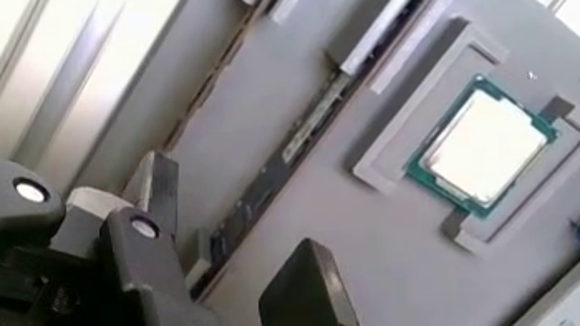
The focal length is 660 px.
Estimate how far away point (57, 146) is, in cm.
22.8
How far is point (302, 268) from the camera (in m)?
0.15
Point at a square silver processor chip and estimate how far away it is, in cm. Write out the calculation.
Location: (491, 139)
Endpoints: (451, 191), (517, 108)
Span in the image = √((517 - 451)² + (191 - 108)²) = 106 px
Actual span ≈ 3.3 cm
Depth = focal length × actual span / span in the image = 660 × 3.3 / 106 = 20.5 cm
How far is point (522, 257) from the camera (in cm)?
24.7
